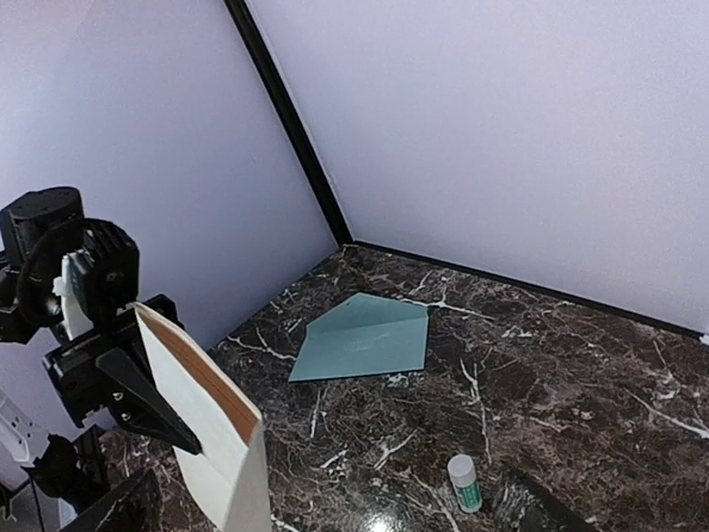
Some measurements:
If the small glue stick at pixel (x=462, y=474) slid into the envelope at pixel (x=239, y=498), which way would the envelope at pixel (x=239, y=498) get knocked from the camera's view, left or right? left
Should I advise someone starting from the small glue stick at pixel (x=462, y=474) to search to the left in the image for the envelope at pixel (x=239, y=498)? yes
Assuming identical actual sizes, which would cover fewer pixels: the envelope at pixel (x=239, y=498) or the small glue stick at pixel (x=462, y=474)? the small glue stick
